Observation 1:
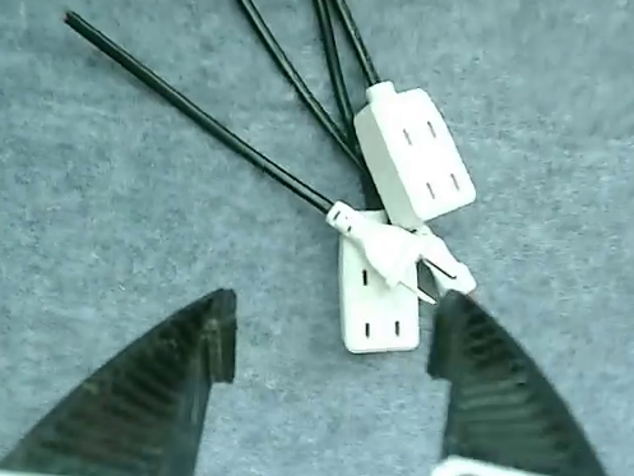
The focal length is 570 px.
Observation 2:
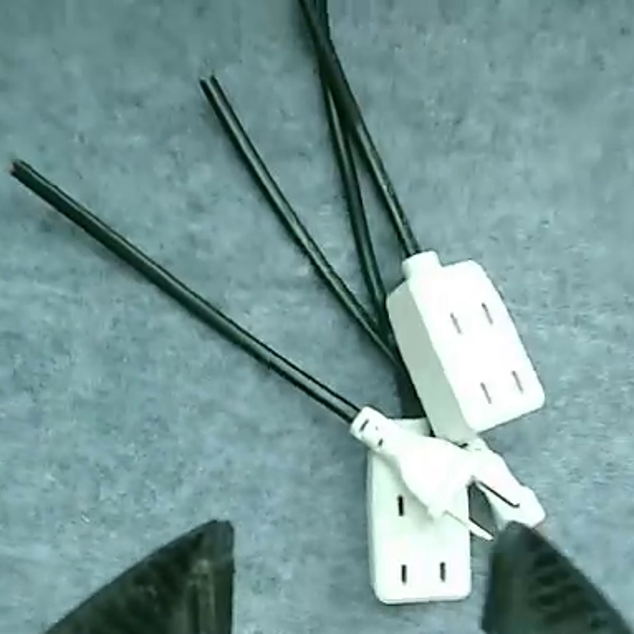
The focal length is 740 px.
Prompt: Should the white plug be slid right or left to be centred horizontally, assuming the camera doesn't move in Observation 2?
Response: Left.

